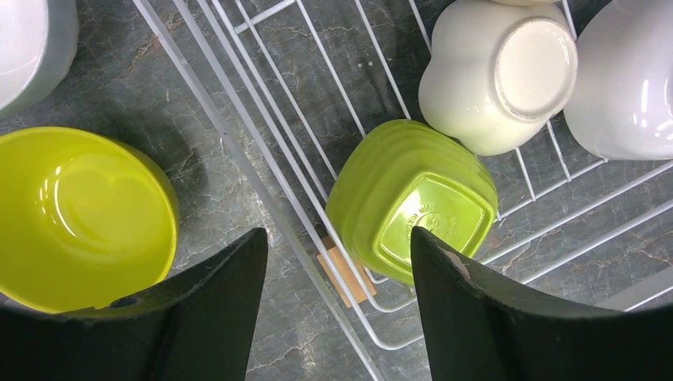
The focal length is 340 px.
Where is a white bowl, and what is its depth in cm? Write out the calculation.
Position in the image: (501, 71)
Edges: (424, 73), (573, 83)
Size in pixels = sqrt((573 - 424)^2 + (83 - 73)^2) = 149 px
True size: about 7.9 cm
Distance = focal length * true size / size in pixels = 340 * 7.9 / 149 = 18.0 cm
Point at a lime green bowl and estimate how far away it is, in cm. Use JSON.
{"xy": [414, 182], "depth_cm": 17.8}
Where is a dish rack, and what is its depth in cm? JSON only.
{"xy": [657, 285], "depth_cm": 31.3}
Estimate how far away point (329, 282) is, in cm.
27.4
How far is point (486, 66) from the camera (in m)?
0.176
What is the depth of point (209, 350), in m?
0.083
